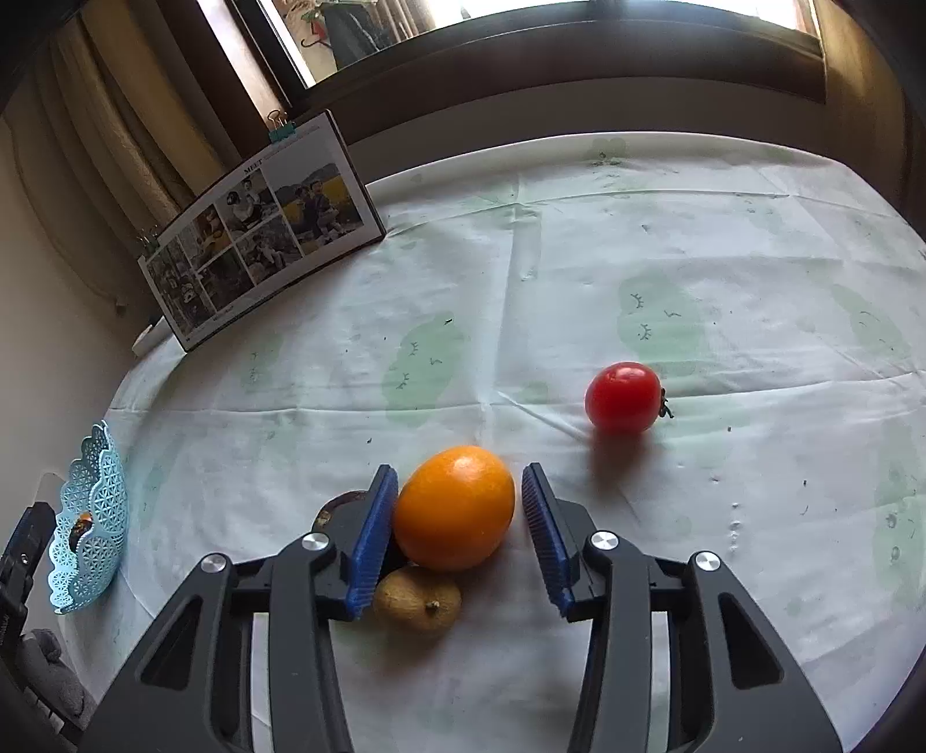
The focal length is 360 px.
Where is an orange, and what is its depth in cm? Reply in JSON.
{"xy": [455, 508], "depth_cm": 9.9}
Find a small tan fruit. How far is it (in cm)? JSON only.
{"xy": [419, 599], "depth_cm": 9.5}
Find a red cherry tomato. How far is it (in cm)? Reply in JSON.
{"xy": [625, 398], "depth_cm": 11.3}
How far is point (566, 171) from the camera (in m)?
0.278
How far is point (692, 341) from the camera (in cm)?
13.8
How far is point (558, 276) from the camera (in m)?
0.194
